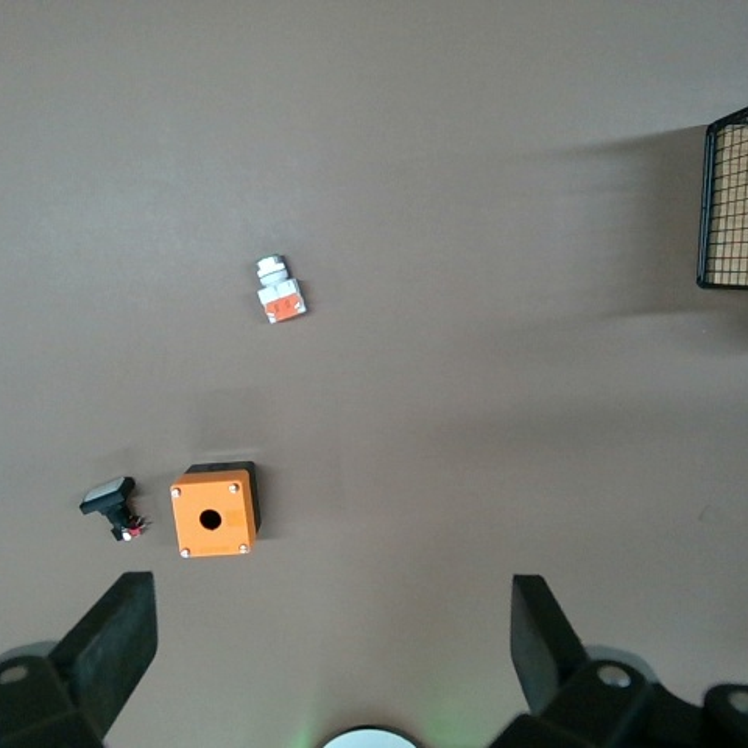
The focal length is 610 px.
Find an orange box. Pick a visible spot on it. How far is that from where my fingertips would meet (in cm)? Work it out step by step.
Where the fingertips would meet: pixel (333, 609), depth: about 16.4 cm
Orange box: pixel (215, 497), depth: about 59.3 cm
Ahead = object depth - fingertip depth = 59.3 - 16.4 = 42.9 cm
Right of the fingertips: about -14.2 cm
Down from the fingertips: about 5.3 cm
Straight-line distance = sqrt(ahead^2 + right^2 + down^2) = sqrt(42.9^2 + (-14.2)^2 + 5.3^2) = 45.5 cm
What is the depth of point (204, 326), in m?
0.624
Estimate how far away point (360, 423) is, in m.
0.642
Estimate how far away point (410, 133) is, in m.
0.588
